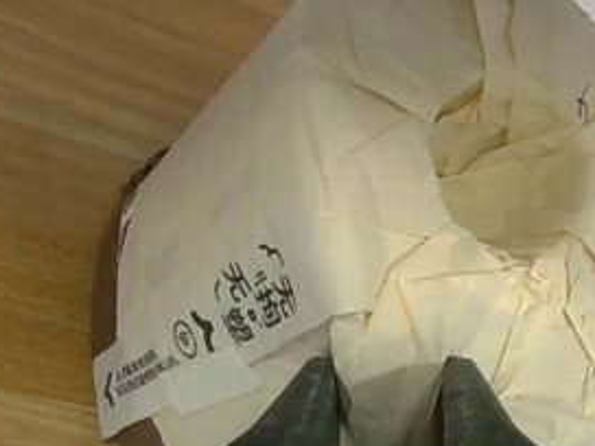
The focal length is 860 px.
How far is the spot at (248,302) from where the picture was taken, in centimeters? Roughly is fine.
Roughly 16 centimeters.

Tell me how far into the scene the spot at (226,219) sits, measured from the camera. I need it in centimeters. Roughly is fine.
Roughly 16 centimeters from the viewpoint.

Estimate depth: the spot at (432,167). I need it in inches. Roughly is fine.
Somewhere near 6 inches.

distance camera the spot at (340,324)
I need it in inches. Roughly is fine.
5 inches from the camera.

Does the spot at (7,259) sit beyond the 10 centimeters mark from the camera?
yep

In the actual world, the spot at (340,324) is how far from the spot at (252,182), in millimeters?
roughly 33 millimeters

